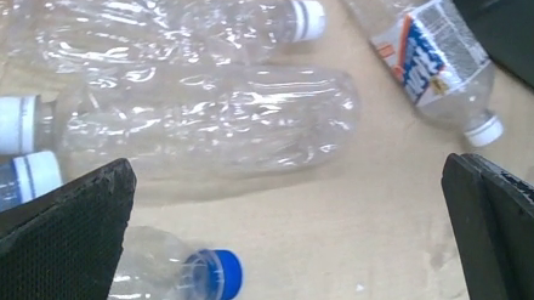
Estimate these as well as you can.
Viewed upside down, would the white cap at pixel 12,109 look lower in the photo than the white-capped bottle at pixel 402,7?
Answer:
no
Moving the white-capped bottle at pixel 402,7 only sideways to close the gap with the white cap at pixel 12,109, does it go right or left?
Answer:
left
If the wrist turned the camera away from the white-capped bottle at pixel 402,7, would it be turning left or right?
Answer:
left
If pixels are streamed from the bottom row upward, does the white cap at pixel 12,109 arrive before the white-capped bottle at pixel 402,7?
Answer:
yes
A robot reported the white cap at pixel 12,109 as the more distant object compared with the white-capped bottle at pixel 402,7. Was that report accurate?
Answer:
no
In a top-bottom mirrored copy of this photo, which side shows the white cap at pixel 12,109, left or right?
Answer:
left
